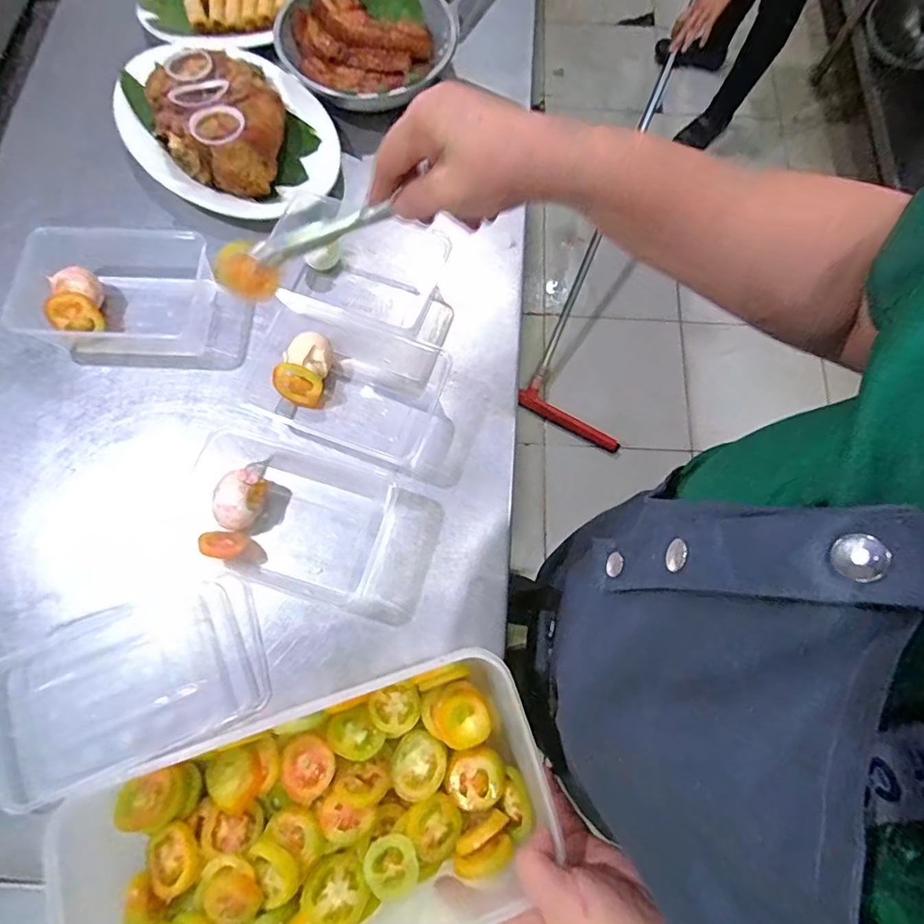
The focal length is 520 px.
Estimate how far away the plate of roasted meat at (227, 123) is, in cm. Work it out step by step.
Endpoints: (119, 133), (337, 133)
Physical size ~ 24.8 cm
Apparent size = 337 - 119 = 218 px
Depth = focal length * physical size / apparent size = 520 * 24.8 / 218 = 59.2 cm
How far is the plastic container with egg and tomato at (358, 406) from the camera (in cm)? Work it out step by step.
Endpoints: (255, 350), (476, 437)
Physical size ~ 23.3 cm
Apparent size = sqrt((476 - 255)**2 + (437 - 350)**2) = 238 px
Depth = focal length * physical size / apparent size = 520 * 23.3 / 238 = 50.9 cm
